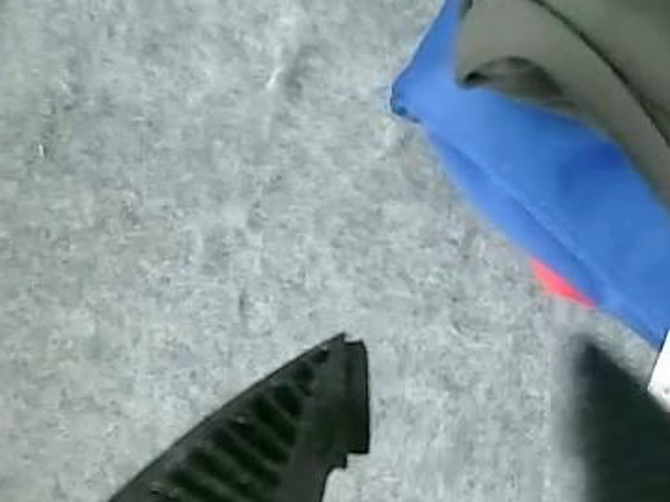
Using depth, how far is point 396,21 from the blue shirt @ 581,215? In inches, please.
around 3.4 in

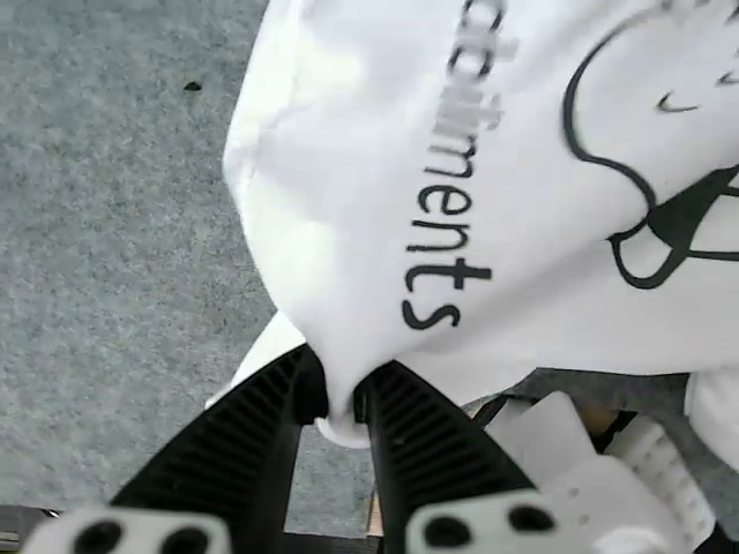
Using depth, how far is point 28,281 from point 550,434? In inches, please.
around 9.5 in

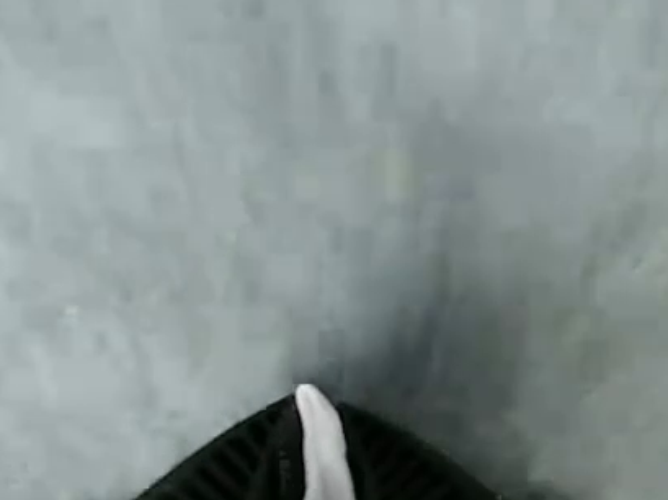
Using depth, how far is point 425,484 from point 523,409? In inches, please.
around 1.2 in

